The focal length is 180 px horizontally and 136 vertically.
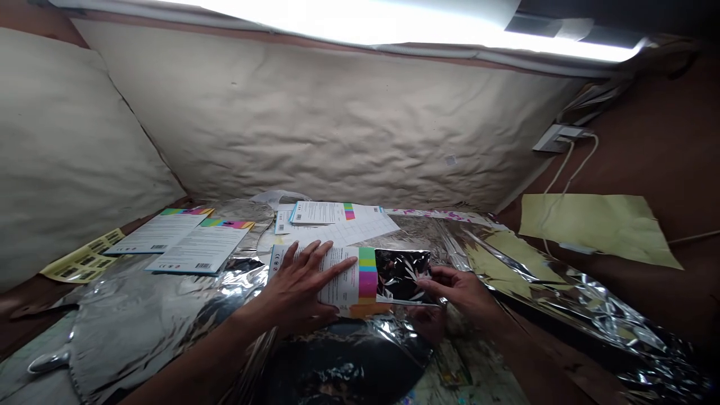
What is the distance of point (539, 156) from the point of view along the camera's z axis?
54.7 centimetres

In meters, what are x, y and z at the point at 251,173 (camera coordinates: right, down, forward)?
(-0.324, -0.123, 0.569)

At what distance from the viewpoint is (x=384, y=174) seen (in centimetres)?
57.1

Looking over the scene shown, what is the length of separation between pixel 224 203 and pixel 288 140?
0.373 metres

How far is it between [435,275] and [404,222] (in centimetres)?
31.0

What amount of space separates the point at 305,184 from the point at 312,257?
37.3 cm

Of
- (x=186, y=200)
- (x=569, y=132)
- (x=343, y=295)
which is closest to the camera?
(x=343, y=295)

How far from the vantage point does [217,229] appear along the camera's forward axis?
0.487 meters

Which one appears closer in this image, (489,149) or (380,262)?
(380,262)

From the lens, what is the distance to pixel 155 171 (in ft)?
1.607

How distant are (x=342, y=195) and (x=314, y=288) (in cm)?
42.5

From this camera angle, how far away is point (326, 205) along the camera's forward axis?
0.631 m

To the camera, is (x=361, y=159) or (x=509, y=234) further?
(x=509, y=234)

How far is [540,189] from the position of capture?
56.8cm

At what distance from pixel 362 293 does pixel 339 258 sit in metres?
0.154

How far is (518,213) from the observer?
663 millimetres

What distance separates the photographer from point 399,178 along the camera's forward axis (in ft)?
1.916

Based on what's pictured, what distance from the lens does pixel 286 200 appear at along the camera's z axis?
2.138 feet

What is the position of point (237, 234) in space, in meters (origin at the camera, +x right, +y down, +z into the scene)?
(-0.314, 0.117, 0.481)

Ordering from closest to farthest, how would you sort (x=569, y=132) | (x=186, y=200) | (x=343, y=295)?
1. (x=343, y=295)
2. (x=569, y=132)
3. (x=186, y=200)

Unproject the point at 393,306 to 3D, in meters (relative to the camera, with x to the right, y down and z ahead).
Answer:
(0.094, 0.312, 0.398)

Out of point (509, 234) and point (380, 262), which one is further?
point (509, 234)

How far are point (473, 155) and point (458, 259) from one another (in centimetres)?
41.1
